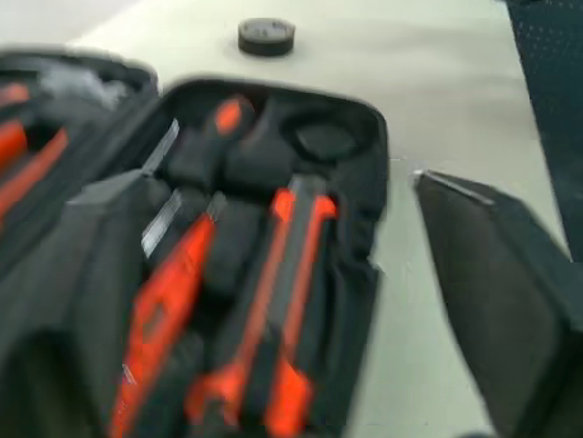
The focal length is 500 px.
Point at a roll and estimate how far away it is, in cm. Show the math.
Position in the image: (265, 37)
Edges: (238, 37), (293, 37)
Apparent size = 293 - 238 = 55 px
True size ≈ 4.8 cm
Distance from the camera = focal length · true size / apparent size = 500 · 4.8 / 55 = 43.6 cm
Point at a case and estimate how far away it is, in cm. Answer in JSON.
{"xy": [220, 236], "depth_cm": 22.1}
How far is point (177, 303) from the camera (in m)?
0.192
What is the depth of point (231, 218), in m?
0.231
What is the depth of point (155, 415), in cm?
15.8
